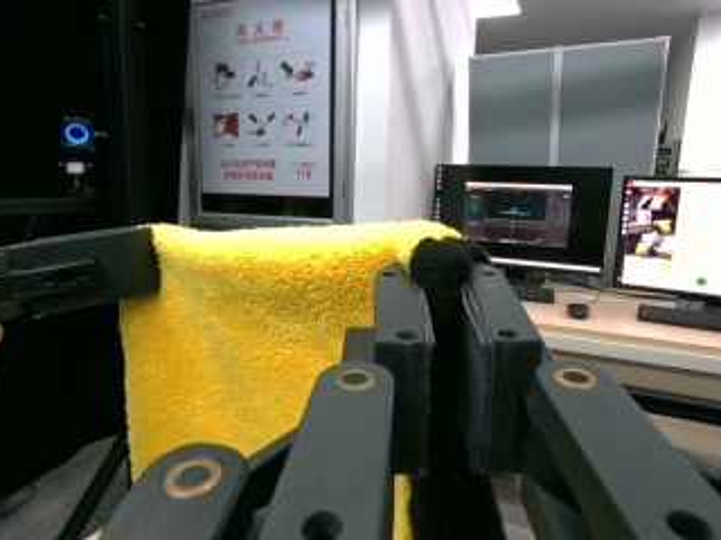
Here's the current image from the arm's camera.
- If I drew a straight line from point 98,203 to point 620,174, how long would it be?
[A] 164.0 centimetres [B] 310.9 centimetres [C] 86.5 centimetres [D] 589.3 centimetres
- A
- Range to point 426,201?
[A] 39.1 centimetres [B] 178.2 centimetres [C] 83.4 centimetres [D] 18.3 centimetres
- B
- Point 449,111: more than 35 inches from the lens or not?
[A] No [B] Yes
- B
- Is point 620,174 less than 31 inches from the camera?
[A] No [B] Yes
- A
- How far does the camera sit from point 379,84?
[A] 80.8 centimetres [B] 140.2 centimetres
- B
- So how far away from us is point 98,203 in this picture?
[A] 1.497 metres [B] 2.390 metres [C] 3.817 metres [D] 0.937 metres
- A
